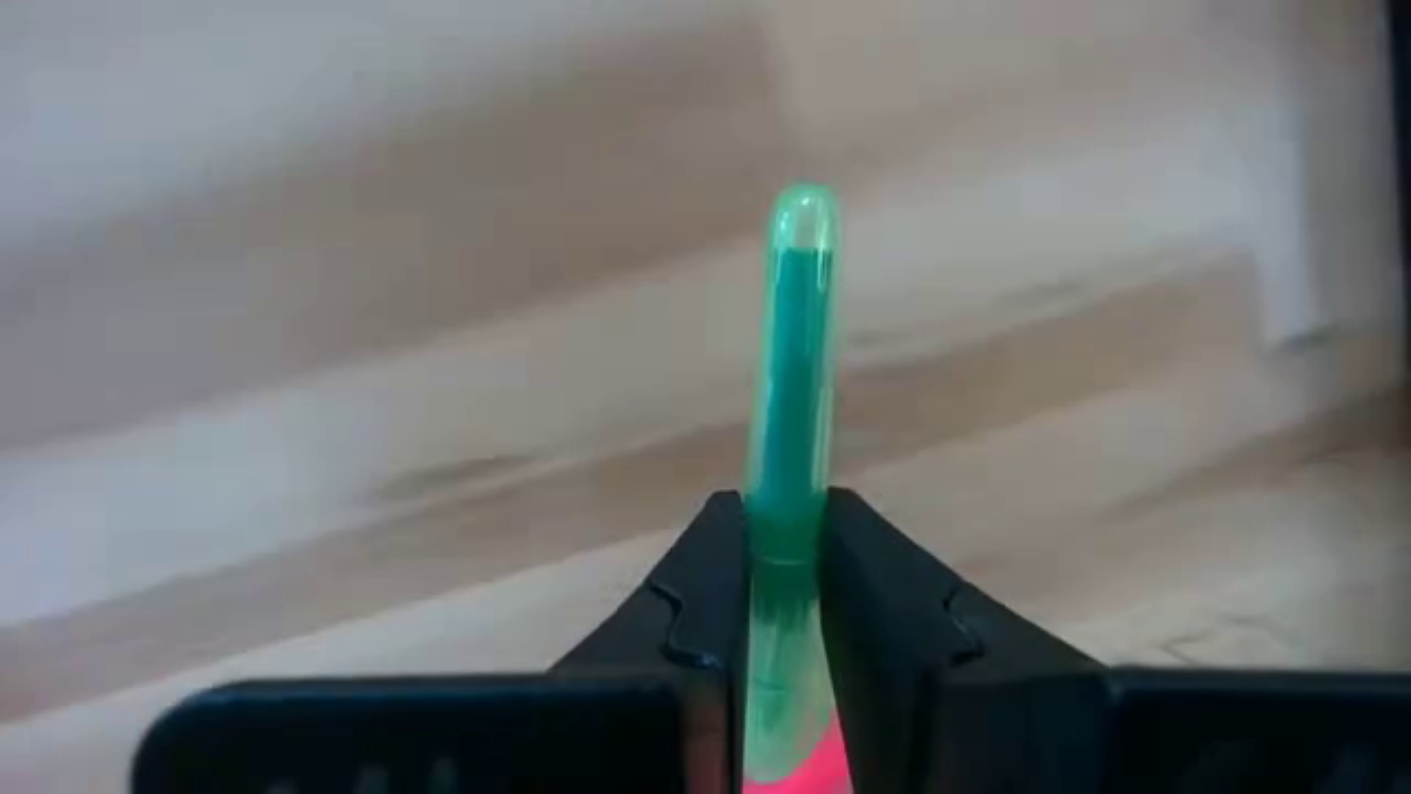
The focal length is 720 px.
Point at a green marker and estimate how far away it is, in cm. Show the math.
Pixel: (785, 488)
Edge pixels: (748, 483), (825, 484)
Size in the image = √((825 - 748)² + (484 - 483)²) = 77 px
Actual size ≈ 1.1 cm
Depth = focal length × actual size / size in the image = 720 × 1.1 / 77 = 10.3 cm
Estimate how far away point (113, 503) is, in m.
0.117
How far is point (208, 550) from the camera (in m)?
0.120
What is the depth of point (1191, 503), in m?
0.135
